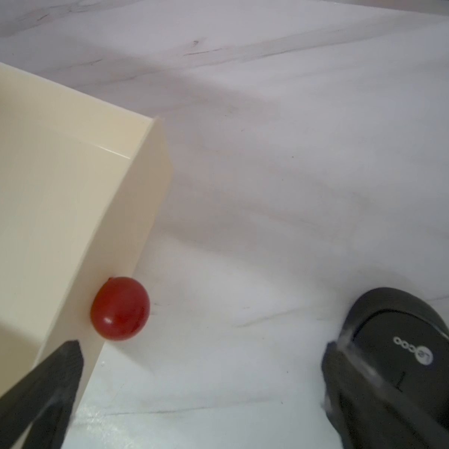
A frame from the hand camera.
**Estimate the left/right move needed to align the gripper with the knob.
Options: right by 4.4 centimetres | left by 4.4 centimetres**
left by 4.4 centimetres

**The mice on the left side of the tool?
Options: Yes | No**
No

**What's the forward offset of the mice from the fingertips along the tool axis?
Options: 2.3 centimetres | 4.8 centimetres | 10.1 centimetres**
4.8 centimetres

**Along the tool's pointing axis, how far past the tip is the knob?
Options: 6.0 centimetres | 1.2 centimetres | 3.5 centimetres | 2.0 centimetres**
3.5 centimetres

